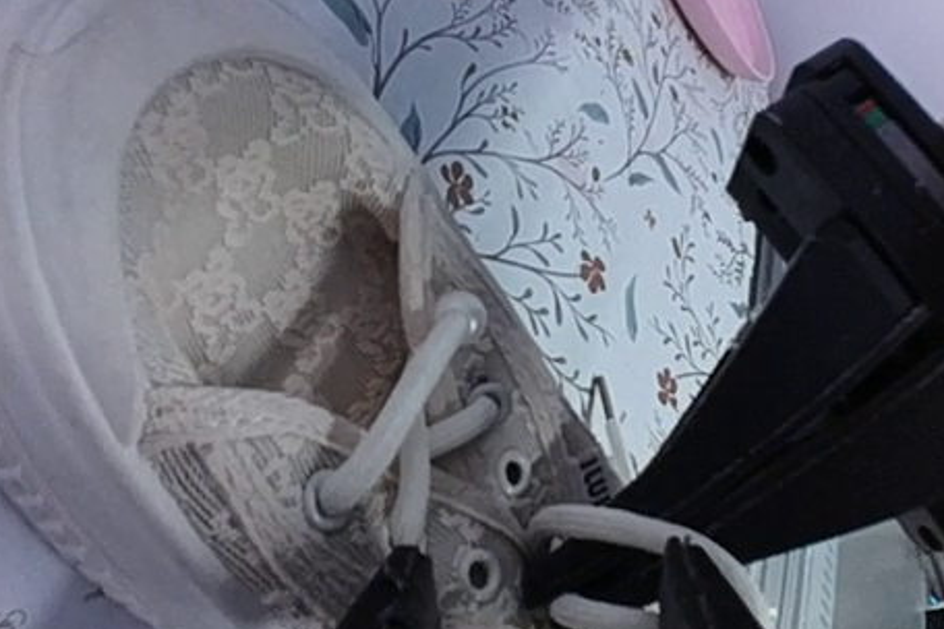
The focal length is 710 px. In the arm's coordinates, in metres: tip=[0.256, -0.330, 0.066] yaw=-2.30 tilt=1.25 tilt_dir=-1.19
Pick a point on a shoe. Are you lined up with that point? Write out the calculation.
Shoe: pixel (185, 267)
Spot straight below the gripper: (472, 577)
Offset right in the picture: about -0.052 m
Offset up in the picture: about 0.035 m
Picture right, in the arm's axes = (cos(yaw), sin(yaw)) = (cos(-2.30), sin(-2.30)) = (-0.666, -0.746)
Picture up, in the arm's axes = (-sin(yaw), cos(yaw)) = (0.746, -0.666)
Move = offset right * picture right + offset up * picture up = -0.052 * (-0.666, -0.746) + 0.035 * (0.746, -0.666) = (0.061, 0.015) m
Target = tip + move = (0.256, -0.330) + (0.061, 0.015) = (0.317, -0.315) m
Length of the move = sqrt(0.061^2 + 0.015^2) = 0.063 m
Lined up (within 0.02 m)? 0.063 >= 0.02, so no
